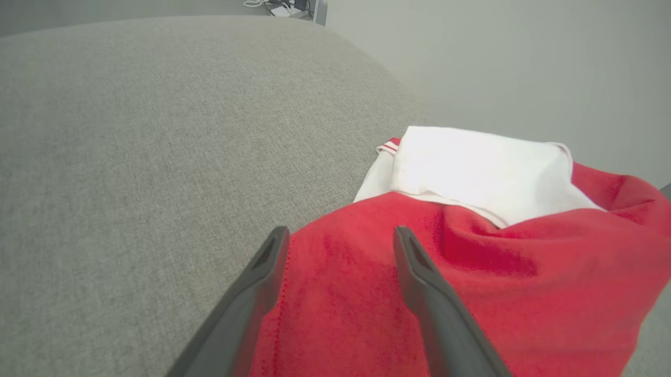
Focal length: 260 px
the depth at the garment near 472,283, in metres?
0.109 m
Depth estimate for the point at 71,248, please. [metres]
0.126 m
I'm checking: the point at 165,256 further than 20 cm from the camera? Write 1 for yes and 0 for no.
0
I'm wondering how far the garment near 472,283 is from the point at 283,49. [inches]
12.9 in
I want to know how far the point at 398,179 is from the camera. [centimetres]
14.8 cm
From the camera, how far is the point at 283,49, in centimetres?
31.2 cm
